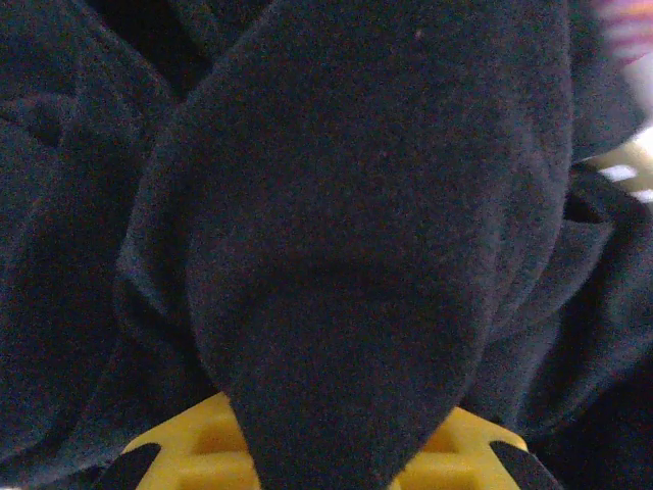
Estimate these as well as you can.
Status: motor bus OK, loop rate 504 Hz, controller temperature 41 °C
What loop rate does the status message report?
The reported loop rate is 504 Hz.
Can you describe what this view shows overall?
Dark, soft-looking fabric fills most of the view. Yellow gripper parts are at the bottom edge, with a raised part of the cloth between them. A blurry patch with pink and pale areas shows at the upper right.
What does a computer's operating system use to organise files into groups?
Folders, also called directories
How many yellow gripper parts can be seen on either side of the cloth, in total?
Two
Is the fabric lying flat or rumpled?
Rumpled
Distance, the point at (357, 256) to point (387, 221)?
Approx. 0.006 m
